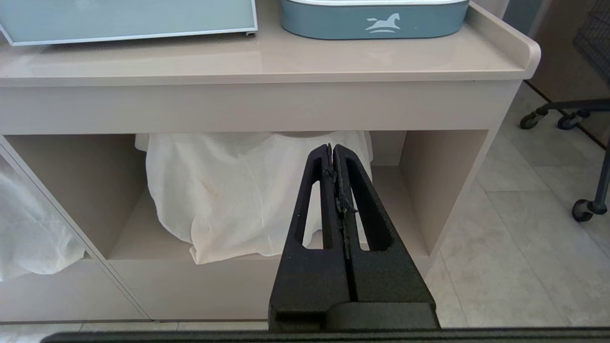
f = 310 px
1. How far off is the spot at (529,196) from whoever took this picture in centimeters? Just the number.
144.0
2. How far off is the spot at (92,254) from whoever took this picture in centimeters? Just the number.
75.0
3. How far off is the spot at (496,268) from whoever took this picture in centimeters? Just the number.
118.2
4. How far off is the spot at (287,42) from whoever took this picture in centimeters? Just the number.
50.7
